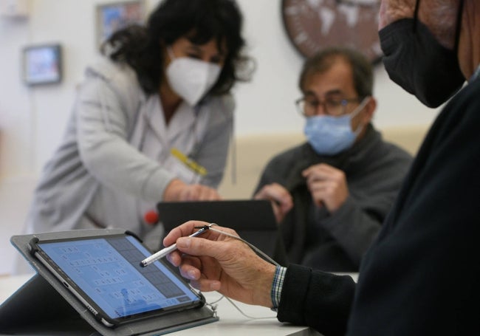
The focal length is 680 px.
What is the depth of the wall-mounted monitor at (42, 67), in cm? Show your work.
Endpoints: (42, 45), (42, 85)
True span ≈ 22.0 cm
Apparent span = 85 - 45 = 40 px
Depth = focal length * true span / apparent span = 680 * 22.0 / 40 = 374.0 cm
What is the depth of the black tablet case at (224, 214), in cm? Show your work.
Endpoints: (157, 206), (280, 236)
True span ≈ 27.1 cm
Apparent span = sqrt((280 - 157)^2 + (236 - 206)^2) = 127 px
Depth = focal length * true span / apparent span = 680 * 27.1 / 127 = 145.1 cm
